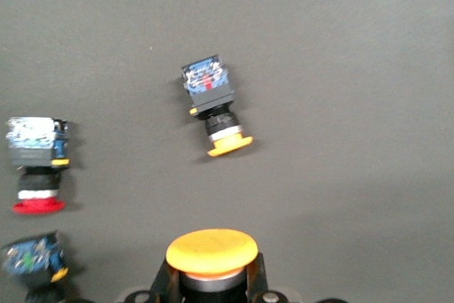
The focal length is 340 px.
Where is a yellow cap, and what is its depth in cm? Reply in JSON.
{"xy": [212, 250], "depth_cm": 14.0}
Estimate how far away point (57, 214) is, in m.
0.304
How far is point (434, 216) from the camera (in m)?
0.327
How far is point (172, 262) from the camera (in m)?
0.142
